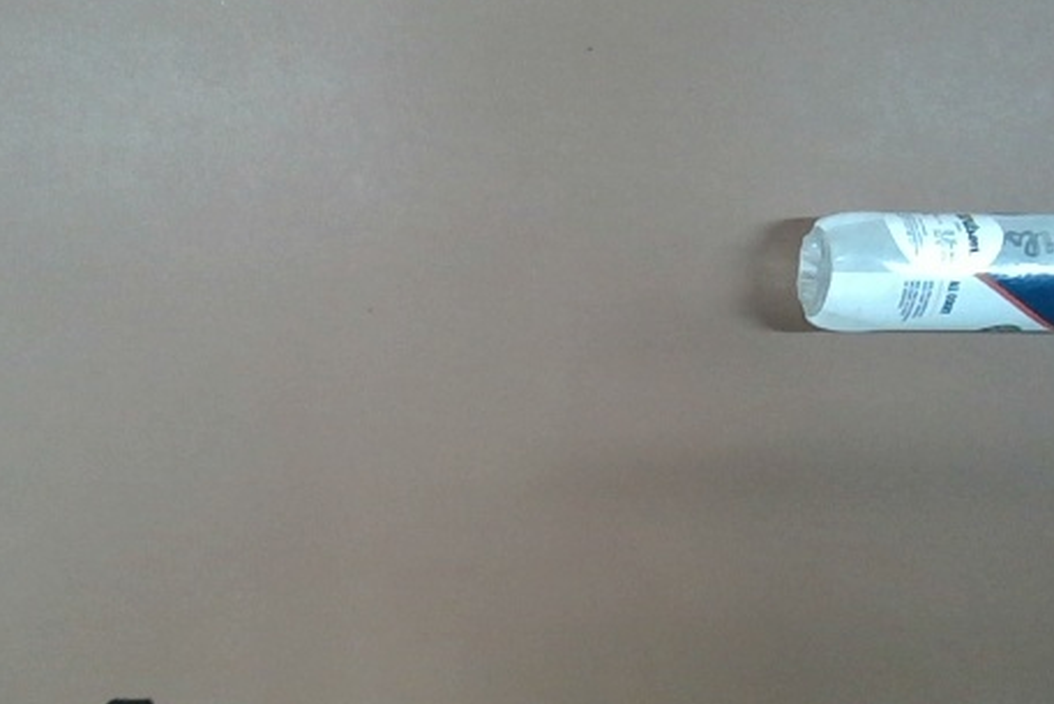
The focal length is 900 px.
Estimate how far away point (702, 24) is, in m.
0.567
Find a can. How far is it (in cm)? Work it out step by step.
Pixel: (877, 271)
Opposite edges: (992, 215), (992, 331)
Size in pixels = 331 - 215 = 116 px
Physical size ≈ 7.0 cm
Depth = focal length × physical size / size in pixels = 900 × 7.0 / 116 = 54.3 cm
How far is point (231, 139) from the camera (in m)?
0.583
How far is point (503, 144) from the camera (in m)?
0.584
